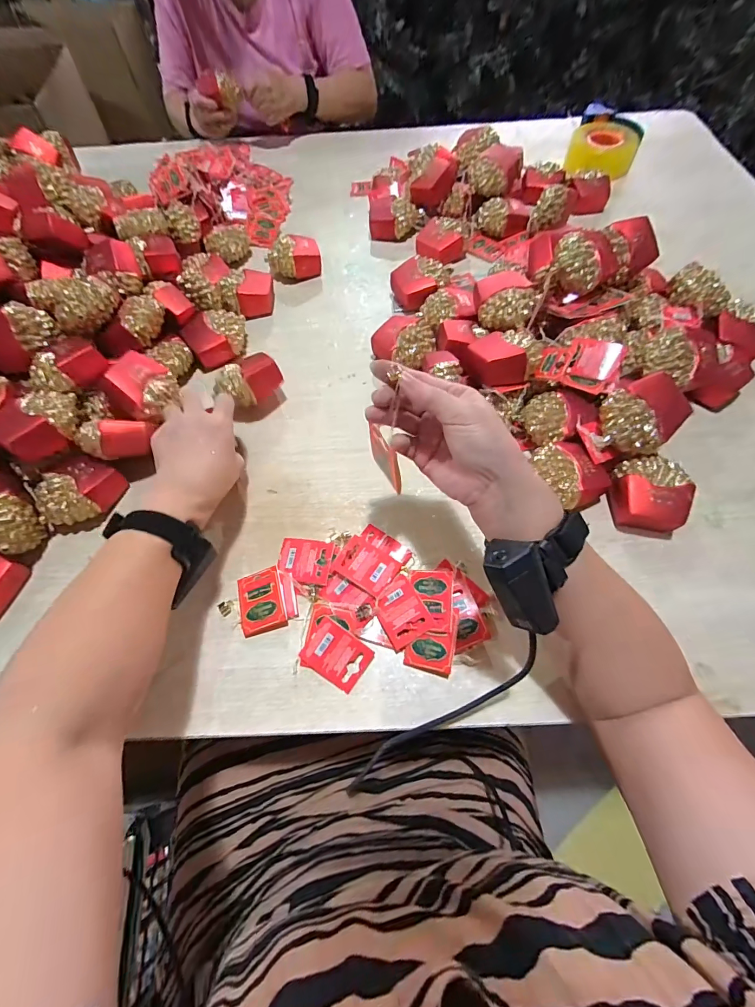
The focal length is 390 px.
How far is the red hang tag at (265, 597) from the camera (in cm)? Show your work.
Opposite edges: (255, 573), (266, 632)
True size ≈ 6.1 cm
Size in the image = √((266 − 255)² + (632 − 573)²) = 60 px
Distance = focal length × true size / size in the image = 390 × 6.1 / 60 = 39.6 cm
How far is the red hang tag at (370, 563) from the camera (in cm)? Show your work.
Opposite edges: (340, 551), (390, 583)
True size ≈ 6.1 cm
Size in the image = √((390 − 340)² + (583 − 551)²) = 59 px
Distance = focal length × true size / size in the image = 390 × 6.1 / 59 = 40.3 cm
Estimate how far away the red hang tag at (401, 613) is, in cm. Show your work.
Opposite edges: (386, 586), (417, 638)
True size ≈ 5.9 cm
Size in the image = √((417 − 386)² + (638 − 586)²) = 61 px
Distance = focal length × true size / size in the image = 390 × 5.9 / 61 = 37.7 cm
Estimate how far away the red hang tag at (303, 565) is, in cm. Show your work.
Opposite edges: (278, 560), (332, 560)
True size ≈ 5.8 cm
Size in the image = 332 − 278 = 54 px
Distance = focal length × true size / size in the image = 390 × 5.8 / 54 = 41.9 cm
